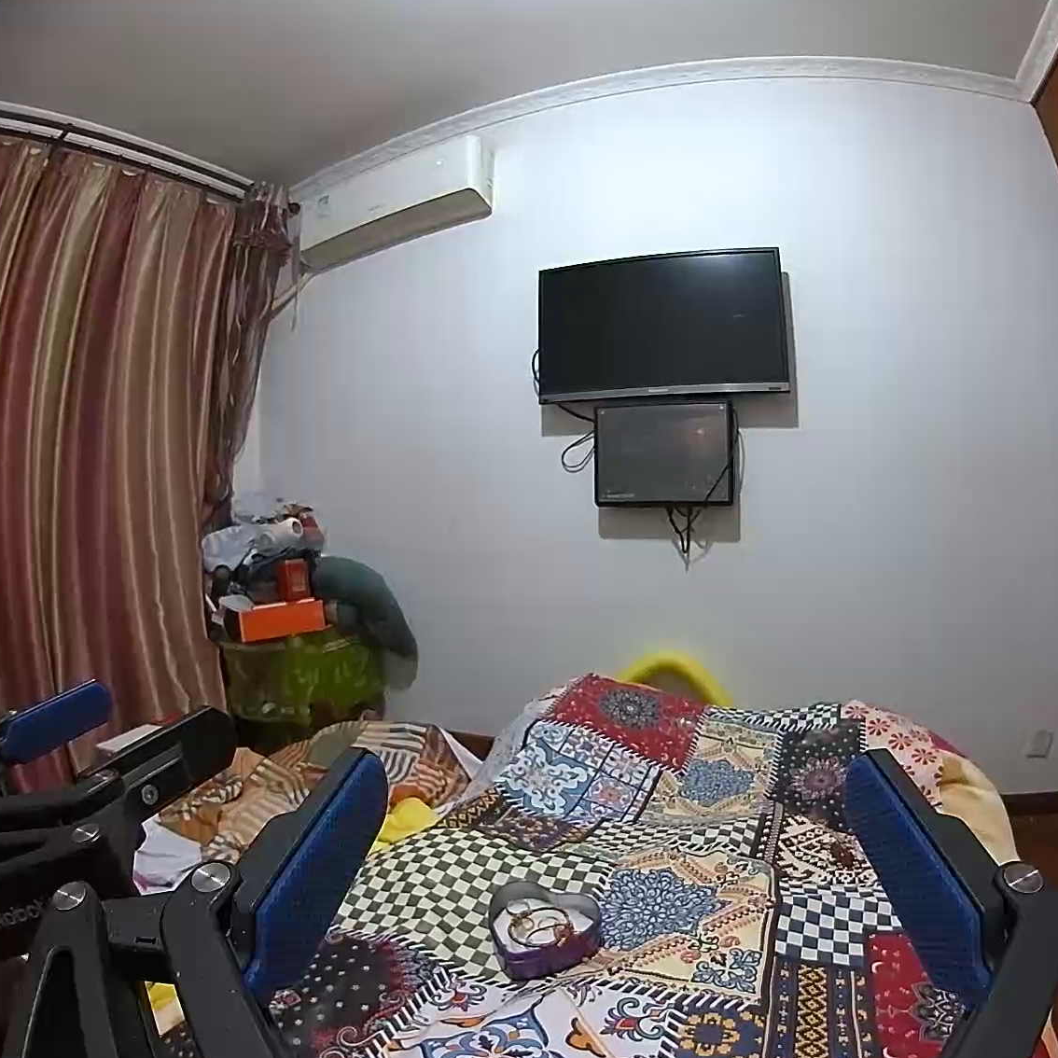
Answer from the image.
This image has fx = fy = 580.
[request] To get to the cluttered green stand located at [302, 672], does the air conditioner need to travel up or down in the frame?
[reply] down
[request] left or right: which way does the air conditioner go to reach the dark television?
[reply] right
[request] Toward which side of the frame must the cluttered green stand located at [302, 672] be moved to get to the smaller screen? Say left or right.
[reply] right
